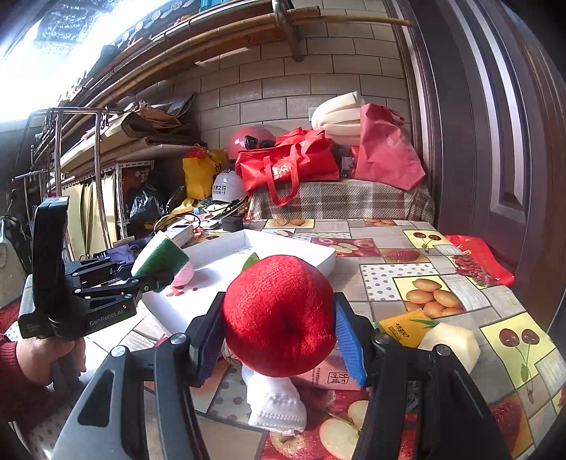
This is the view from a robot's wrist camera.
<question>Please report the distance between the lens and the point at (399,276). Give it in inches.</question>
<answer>Its depth is about 13.9 in.</answer>
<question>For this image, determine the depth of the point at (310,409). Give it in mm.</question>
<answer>About 149 mm from the camera.</answer>
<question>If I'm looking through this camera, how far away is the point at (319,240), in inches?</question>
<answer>Looks like 21.8 in.</answer>
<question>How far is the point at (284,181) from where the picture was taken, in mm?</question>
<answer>821 mm from the camera.</answer>
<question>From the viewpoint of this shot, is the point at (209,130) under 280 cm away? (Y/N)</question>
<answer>Y</answer>
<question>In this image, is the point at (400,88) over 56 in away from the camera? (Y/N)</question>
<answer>N</answer>
